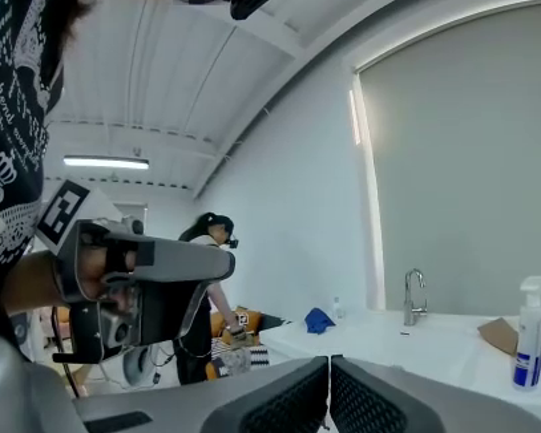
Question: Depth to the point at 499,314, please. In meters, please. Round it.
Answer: 0.42 meters.

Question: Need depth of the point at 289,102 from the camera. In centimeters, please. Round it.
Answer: 184 centimeters.

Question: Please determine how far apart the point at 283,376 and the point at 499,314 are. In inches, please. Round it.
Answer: 42 inches.

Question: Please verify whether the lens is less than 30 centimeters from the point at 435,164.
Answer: No.

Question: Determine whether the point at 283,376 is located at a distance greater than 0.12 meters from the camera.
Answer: No.

